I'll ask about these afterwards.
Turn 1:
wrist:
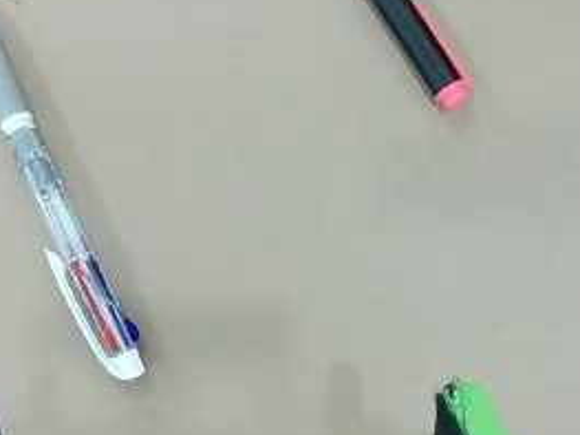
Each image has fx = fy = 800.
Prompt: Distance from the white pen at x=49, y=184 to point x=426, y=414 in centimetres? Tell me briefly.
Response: About 13.9 cm.

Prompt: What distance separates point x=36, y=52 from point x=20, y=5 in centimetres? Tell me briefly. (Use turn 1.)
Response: Somewhere around 1.9 cm.

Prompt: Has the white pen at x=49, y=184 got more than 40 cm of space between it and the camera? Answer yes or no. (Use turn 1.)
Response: no

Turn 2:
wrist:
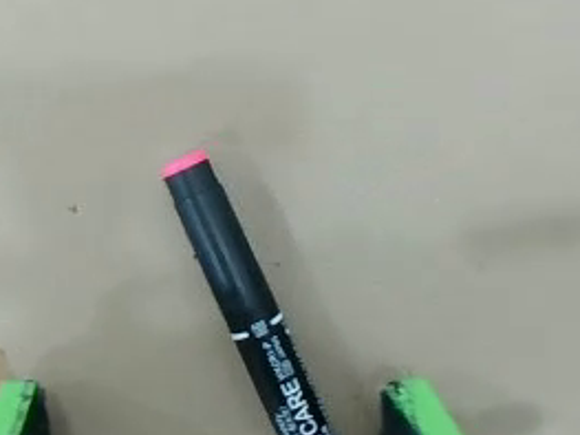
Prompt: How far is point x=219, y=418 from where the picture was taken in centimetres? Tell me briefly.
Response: I'd say 15.3 cm.

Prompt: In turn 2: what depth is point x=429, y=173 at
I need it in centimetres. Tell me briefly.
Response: That's 15.0 cm.

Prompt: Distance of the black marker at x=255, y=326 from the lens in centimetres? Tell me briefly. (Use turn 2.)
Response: It's 14.3 cm away.

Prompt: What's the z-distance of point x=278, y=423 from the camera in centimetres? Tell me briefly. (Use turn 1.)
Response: Close to 24.5 cm.

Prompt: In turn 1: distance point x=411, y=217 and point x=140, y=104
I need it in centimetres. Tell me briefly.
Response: Approximately 9.4 cm.

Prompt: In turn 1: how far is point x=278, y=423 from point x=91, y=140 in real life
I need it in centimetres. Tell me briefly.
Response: Approximately 10.9 cm.

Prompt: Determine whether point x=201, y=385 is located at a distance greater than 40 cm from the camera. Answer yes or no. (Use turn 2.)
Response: no

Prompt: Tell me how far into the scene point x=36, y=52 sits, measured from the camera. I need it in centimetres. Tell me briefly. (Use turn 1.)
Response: The depth is 25.7 cm.

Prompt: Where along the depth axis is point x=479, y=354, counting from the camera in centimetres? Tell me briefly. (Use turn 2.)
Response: 15.5 cm or so.

